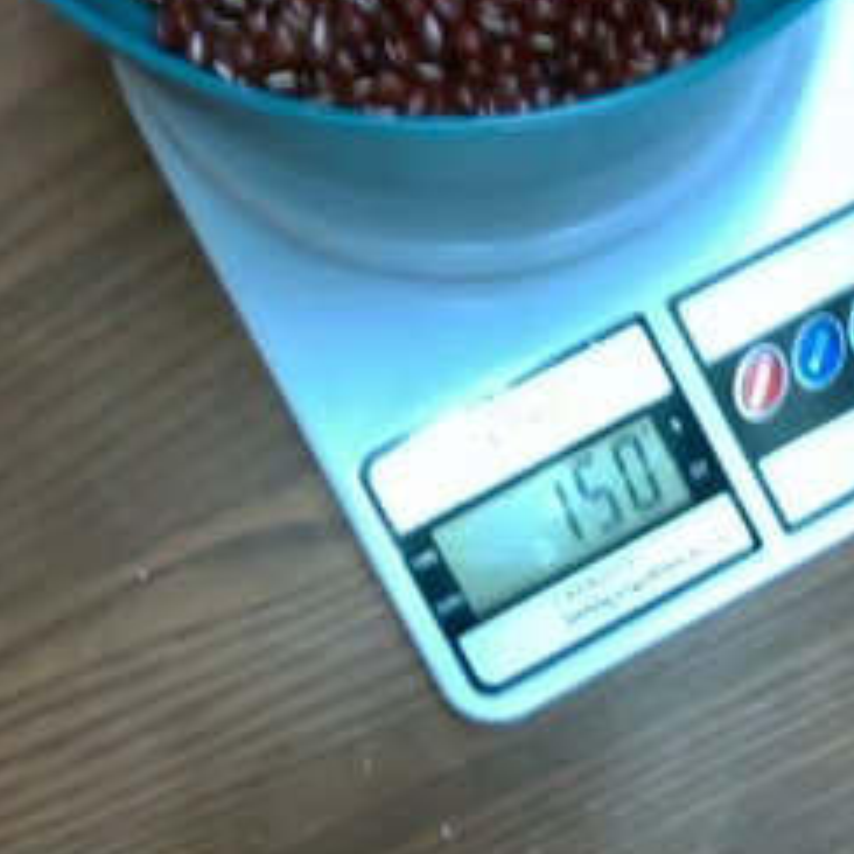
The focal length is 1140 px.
Would swinging the camera left bring the display closer to the middle of the image?
Answer:
No
A vertical line starts at the photo's centre and slides sideways. To reach a side edge without ever crossing the display, which way should it slide, left or right?
Answer:
Left
